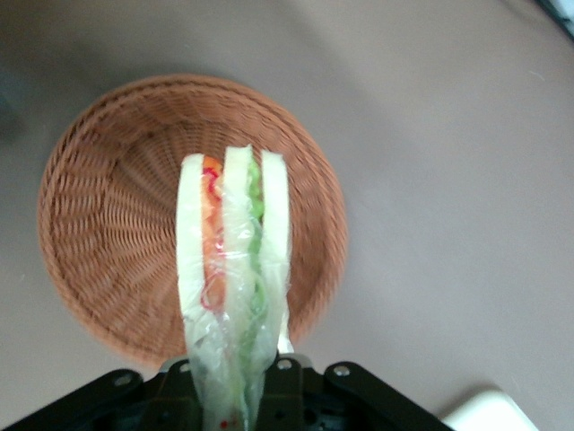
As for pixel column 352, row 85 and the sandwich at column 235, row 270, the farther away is pixel column 352, row 85.
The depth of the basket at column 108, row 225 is 364 mm.
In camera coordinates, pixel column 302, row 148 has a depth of 313 mm.
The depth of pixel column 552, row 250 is 380 mm.
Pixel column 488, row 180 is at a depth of 365 mm.
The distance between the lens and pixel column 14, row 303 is 397 mm.
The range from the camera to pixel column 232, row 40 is 339 mm.
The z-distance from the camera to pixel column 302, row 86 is 347 mm.
